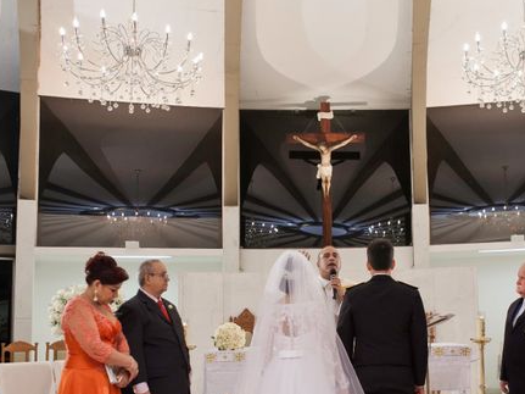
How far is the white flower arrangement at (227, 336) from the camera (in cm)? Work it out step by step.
Endpoints: (212, 336), (246, 336)
Real span ≈ 30.1 cm
Span in the image = 246 − 212 = 34 px
Focal length ≈ 700 px
Distance = focal length × real span ÷ span in the image = 700 × 30.1 ÷ 34 = 619.7 cm
